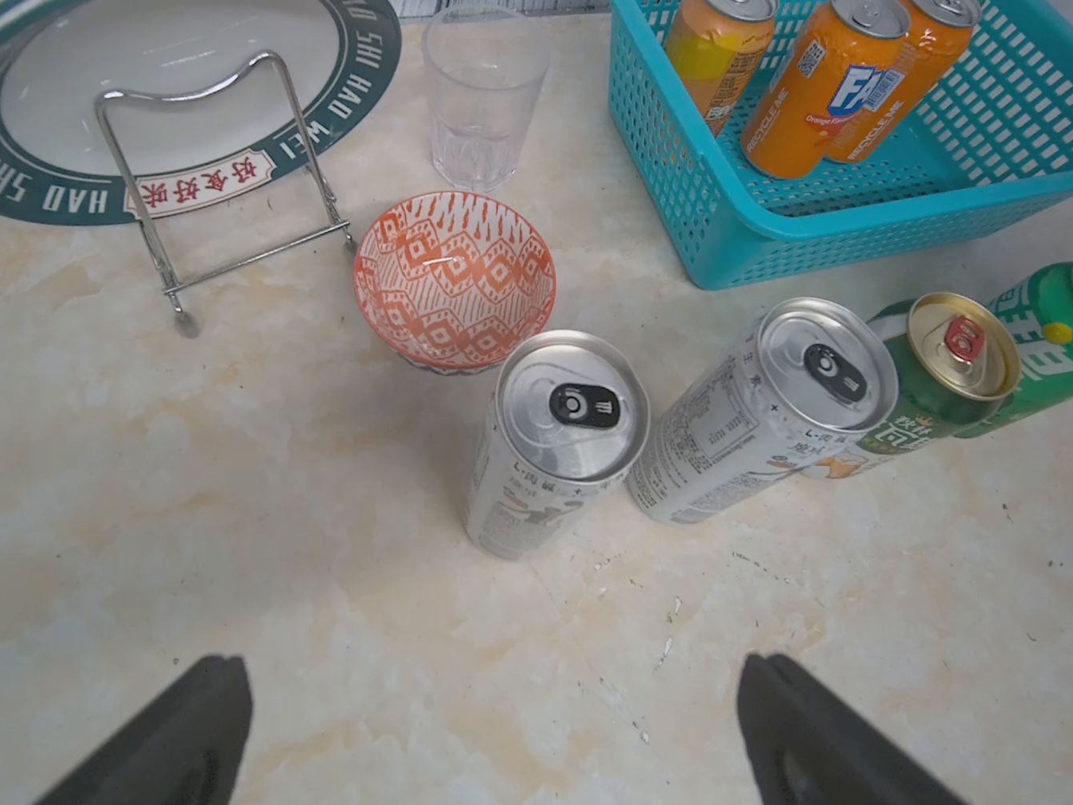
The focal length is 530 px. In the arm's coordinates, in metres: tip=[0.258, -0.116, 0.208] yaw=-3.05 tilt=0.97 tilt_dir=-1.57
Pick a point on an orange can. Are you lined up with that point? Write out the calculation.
Orange can: pixel (844, 51)
Going straight down, the gripper lands at: (431, 673)
Error right in the image ≈ 0.249 m
Error up in the image ≈ 0.331 m
Image right, in the arm's axes = (cos(yaw), sin(yaw)) = (cos(-3.05), sin(-3.05)) = (-0.996, -0.091)
Image up, in the arm's axes = (-sin(yaw), cos(yaw)) = (0.091, -0.996)
Move = error right * image right + error up * image up = 0.249 * (-0.996, -0.091) + 0.331 * (0.091, -0.996) = (-0.218, -0.352) m
New position = tip + move = (0.258, -0.116) + (-0.218, -0.352) = (0.040, -0.468) m
Length of the move = sqrt((-0.218)^2 + (-0.352)^2) = 0.414 m
Lined up (within 0.02 m)? 0.414 >= 0.02, so no
